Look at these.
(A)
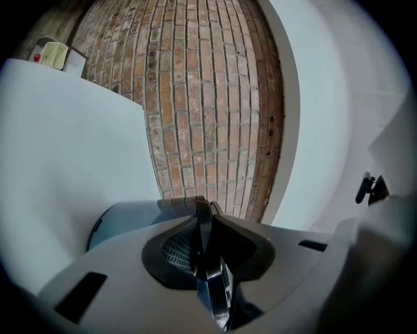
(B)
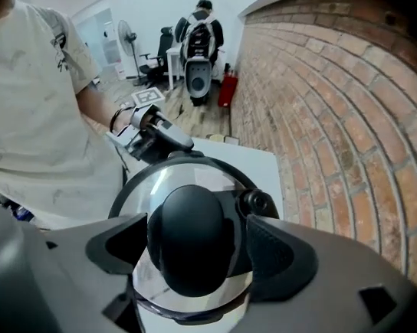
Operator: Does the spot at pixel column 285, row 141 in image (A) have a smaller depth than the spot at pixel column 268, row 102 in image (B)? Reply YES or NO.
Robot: YES
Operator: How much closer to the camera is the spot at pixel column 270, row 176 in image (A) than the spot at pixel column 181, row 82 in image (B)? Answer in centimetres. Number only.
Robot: 157.5
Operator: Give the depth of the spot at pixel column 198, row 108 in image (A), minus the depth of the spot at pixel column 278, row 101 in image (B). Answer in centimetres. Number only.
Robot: -13.4
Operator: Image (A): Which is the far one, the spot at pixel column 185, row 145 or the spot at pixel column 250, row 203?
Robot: spot at pixel column 250, row 203
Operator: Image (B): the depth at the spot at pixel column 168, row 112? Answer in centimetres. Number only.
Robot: 161.6
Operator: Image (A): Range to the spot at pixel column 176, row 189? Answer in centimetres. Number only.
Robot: 47.7
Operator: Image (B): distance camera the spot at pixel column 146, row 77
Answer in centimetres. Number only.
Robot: 201.4
